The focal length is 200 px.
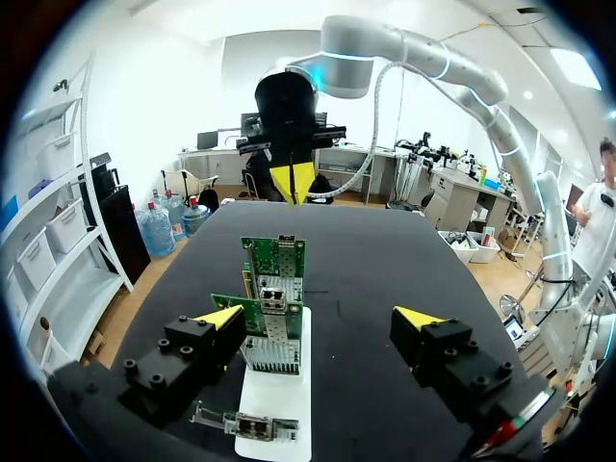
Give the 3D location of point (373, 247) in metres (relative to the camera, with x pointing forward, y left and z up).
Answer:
(0.459, -0.131, -0.029)

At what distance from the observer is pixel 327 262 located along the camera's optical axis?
15.90 inches

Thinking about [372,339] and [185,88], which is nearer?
[372,339]

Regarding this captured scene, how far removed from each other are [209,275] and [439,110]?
131.52 inches

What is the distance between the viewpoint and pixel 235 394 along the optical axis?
0.558 feet

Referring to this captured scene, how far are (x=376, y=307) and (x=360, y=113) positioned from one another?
2787 mm

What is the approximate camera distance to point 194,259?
37.3cm

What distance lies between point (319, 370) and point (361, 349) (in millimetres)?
66

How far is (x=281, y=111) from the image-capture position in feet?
0.67

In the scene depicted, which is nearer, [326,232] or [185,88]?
[326,232]

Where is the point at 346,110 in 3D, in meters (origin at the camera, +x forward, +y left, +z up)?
(2.373, -0.390, 1.711)

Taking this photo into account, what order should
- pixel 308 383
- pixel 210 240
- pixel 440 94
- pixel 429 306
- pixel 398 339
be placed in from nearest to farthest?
1. pixel 398 339
2. pixel 308 383
3. pixel 429 306
4. pixel 210 240
5. pixel 440 94

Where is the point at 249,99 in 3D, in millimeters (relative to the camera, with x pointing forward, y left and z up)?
(2320, 974, 1953)

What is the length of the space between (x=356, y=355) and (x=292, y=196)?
0.22 m

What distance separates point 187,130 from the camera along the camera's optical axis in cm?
212.9

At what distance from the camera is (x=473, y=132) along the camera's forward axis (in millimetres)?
2217

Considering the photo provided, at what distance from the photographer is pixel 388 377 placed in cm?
20.3

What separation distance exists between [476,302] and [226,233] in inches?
23.47

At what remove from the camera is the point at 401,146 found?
2123 mm

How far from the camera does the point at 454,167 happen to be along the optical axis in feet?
7.52

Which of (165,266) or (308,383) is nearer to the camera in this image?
(308,383)

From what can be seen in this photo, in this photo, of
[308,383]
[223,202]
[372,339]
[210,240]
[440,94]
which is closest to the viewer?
[308,383]

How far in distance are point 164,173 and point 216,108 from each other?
145.6 cm
